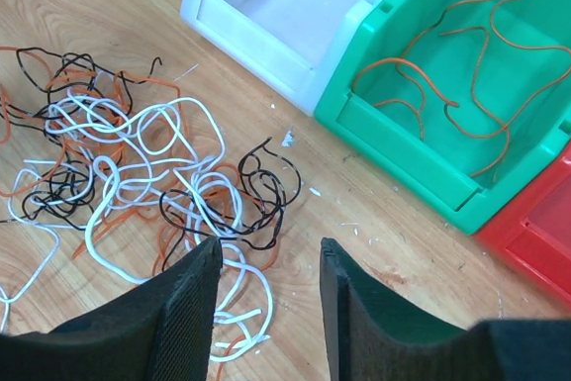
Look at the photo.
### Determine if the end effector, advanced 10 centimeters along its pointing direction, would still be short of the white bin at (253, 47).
Yes

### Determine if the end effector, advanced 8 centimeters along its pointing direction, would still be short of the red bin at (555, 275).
No

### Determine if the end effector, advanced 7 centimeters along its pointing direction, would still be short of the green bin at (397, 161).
Yes

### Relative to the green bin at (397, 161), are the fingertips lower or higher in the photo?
In the photo, the fingertips appear lower than the green bin at (397, 161).

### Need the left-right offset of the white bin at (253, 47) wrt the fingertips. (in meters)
Maybe 0.017 meters to the left.

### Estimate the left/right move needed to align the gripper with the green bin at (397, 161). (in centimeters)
Looks like 7.1 centimeters to the right.

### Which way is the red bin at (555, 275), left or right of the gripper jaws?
I'd say right.

